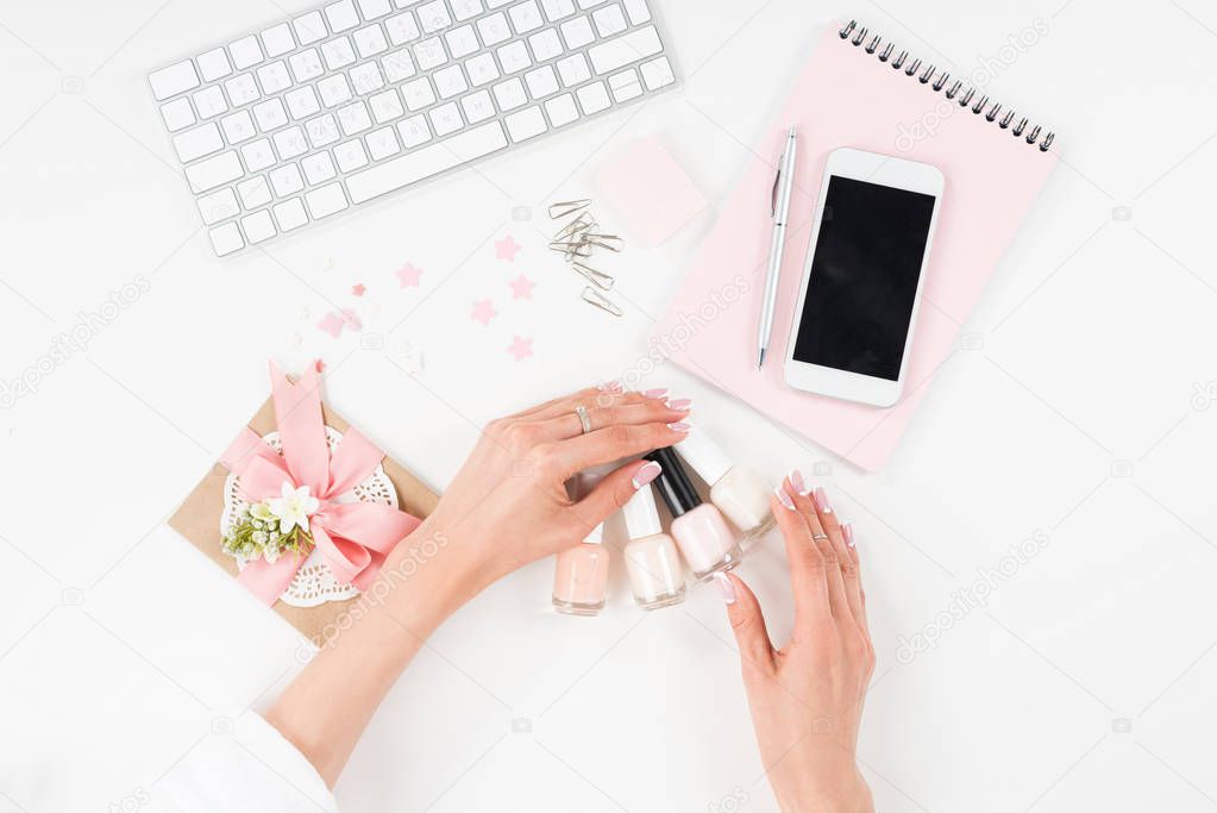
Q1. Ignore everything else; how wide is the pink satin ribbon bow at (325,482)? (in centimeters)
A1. I'd estimate 10.5 cm.

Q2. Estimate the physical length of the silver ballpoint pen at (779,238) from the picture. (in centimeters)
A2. My estimate is 13.4 cm.

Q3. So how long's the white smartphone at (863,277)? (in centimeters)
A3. I'd put the white smartphone at (863,277) at 13.7 cm.

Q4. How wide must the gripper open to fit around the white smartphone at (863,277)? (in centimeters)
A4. Probably around 6.3 cm.

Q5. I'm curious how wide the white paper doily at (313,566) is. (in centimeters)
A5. Roughly 10.2 cm.

